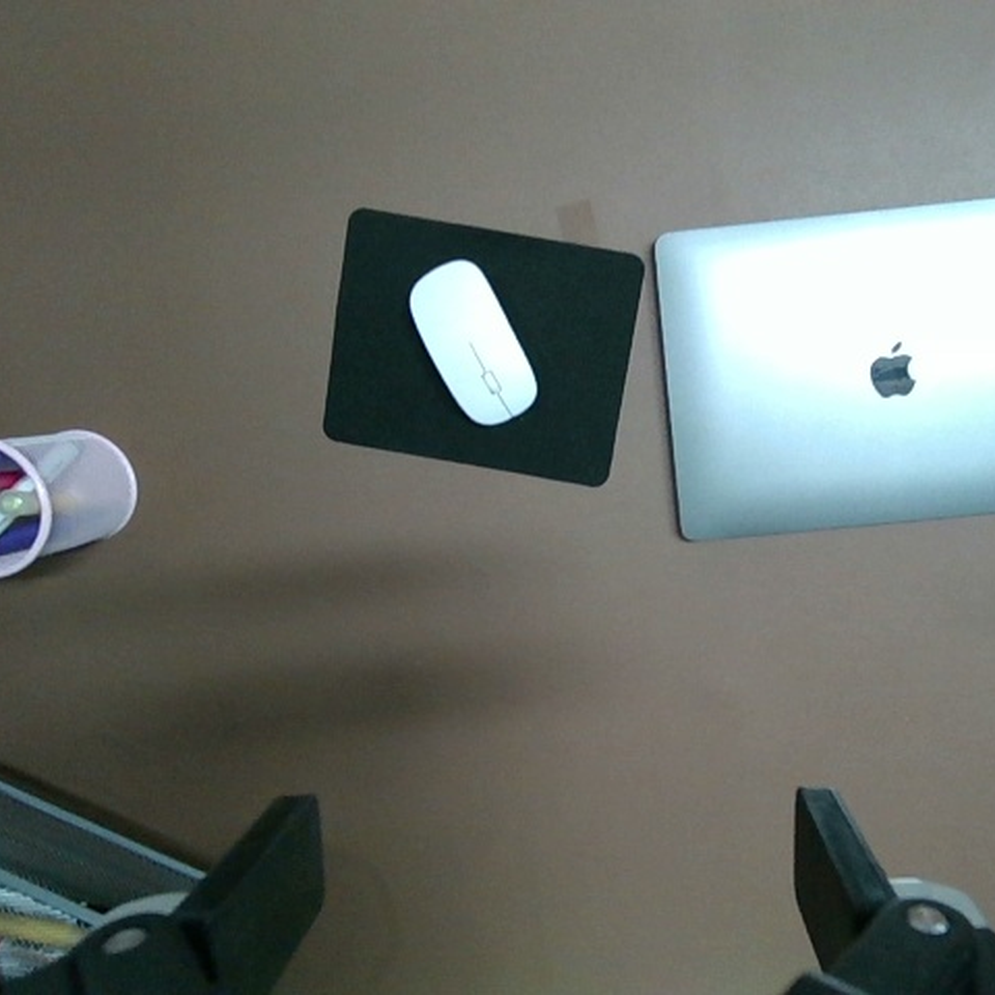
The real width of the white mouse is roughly 5.7 centimetres.
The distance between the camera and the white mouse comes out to 53.3 centimetres.
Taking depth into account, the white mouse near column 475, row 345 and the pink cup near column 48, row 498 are 28.2 centimetres apart.
